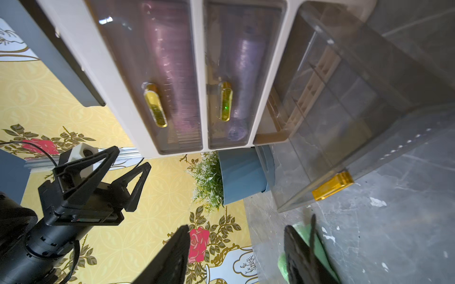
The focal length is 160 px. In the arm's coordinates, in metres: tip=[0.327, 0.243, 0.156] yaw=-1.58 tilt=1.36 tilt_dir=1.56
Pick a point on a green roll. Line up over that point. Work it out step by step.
Green roll: pixel (320, 245)
Spot straight below the gripper: (428, 195)
Offset right in the image: about -0.060 m
Offset up in the image: about -0.146 m
Image right, in the arm's axes = (cos(yaw), sin(yaw)) = (cos(-1.58), sin(-1.58)) = (-0.009, -1.000)
Image up, in the arm's axes = (-sin(yaw), cos(yaw)) = (1.000, -0.009)
Move = offset right * image right + offset up * image up = -0.060 * (-0.009, -1.000) + (-0.146) * (1.000, -0.009) = (-0.145, 0.061) m
Target = tip + move = (0.327, 0.243) + (-0.145, 0.061) = (0.182, 0.304) m
Length of the move = sqrt((-0.145)^2 + 0.061^2) = 0.157 m
Lined up already (within 0.02 m)? 0.157 >= 0.02, so no
